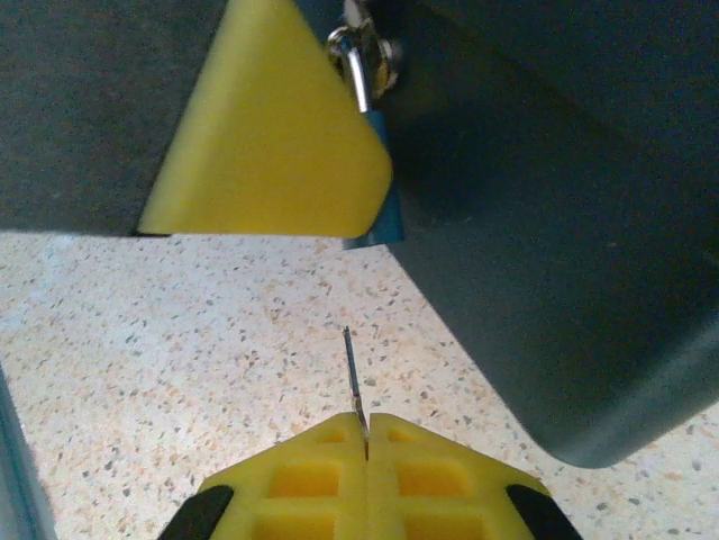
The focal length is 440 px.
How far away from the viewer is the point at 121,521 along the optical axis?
17.4 centimetres

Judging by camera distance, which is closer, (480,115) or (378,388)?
(480,115)

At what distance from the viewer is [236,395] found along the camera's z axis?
0.180m

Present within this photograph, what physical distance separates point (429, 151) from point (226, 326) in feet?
0.462

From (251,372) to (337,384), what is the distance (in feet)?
0.131

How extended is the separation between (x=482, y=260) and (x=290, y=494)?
0.053m

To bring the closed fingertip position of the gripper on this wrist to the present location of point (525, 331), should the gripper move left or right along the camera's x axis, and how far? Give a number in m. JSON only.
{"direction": "right", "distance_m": 0.027}

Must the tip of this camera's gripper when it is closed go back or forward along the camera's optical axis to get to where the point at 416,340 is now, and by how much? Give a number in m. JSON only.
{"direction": "forward", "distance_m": 0.069}

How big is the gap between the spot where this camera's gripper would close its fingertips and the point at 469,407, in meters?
0.063

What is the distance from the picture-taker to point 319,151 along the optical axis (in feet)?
0.213

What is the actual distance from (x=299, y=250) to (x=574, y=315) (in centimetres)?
15.0

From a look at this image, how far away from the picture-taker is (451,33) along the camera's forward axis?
2.81 inches

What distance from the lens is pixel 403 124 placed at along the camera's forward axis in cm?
9.2

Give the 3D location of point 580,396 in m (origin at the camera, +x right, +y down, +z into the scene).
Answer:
(0.034, 0.019, 0.068)

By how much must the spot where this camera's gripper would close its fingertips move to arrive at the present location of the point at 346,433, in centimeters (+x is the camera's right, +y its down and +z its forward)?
(-0.4, -0.5, -1.2)

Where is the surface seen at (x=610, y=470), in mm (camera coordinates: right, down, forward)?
(71, 56, 124)

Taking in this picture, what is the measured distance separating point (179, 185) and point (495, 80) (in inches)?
1.84

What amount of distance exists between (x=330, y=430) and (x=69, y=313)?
0.224 meters

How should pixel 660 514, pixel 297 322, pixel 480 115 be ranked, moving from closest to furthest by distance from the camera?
pixel 480 115 < pixel 660 514 < pixel 297 322

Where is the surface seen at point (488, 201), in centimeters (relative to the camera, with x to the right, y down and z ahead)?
(2.2, -1.2, 7.6)

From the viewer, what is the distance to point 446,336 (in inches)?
6.24

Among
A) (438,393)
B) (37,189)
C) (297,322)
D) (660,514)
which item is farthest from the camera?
(297,322)

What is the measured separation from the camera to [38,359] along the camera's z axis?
9.24 inches

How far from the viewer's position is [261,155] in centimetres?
5.8

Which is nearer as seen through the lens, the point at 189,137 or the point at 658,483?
the point at 189,137

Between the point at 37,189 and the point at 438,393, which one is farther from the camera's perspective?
the point at 438,393

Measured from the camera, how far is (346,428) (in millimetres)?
83
